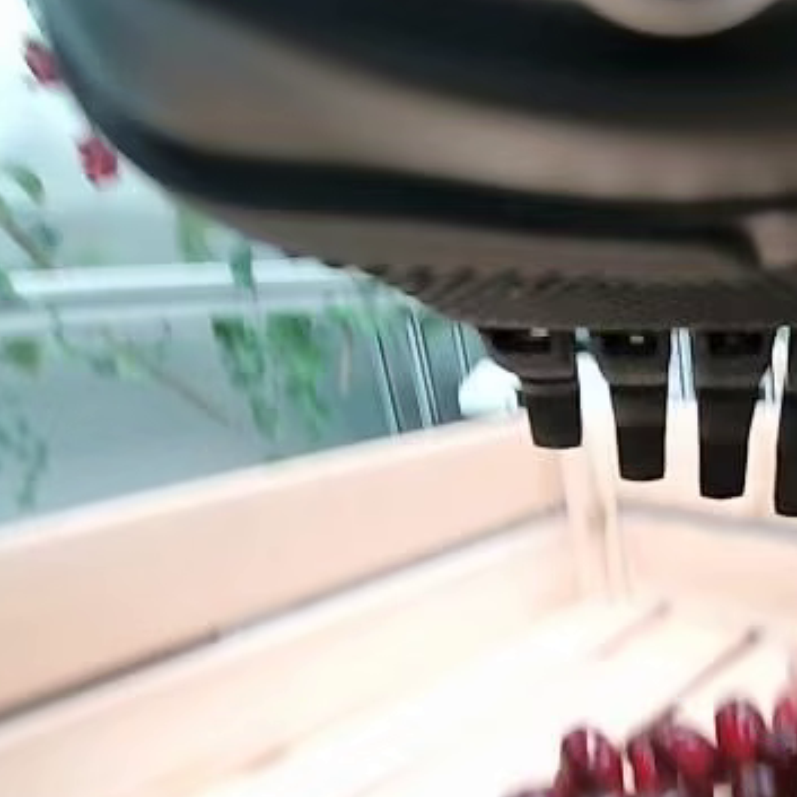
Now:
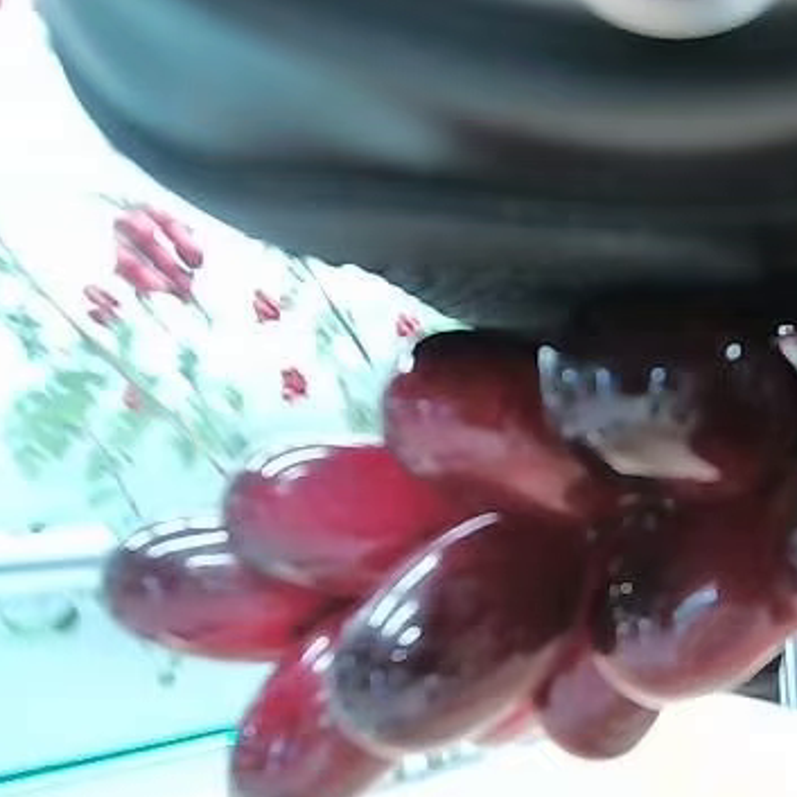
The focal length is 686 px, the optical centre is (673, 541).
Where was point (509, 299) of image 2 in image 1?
on the gripper
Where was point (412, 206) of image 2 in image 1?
on the gripper
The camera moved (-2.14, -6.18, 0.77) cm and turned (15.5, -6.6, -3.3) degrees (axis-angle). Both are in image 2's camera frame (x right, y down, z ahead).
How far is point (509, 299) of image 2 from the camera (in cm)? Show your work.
Match in image 1: it moves with the camera, so can't triangulate
Depth ≈ 7.0 cm
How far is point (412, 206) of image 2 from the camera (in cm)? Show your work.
Match in image 1: it moves with the camera, so can't triangulate
Depth ≈ 5.2 cm
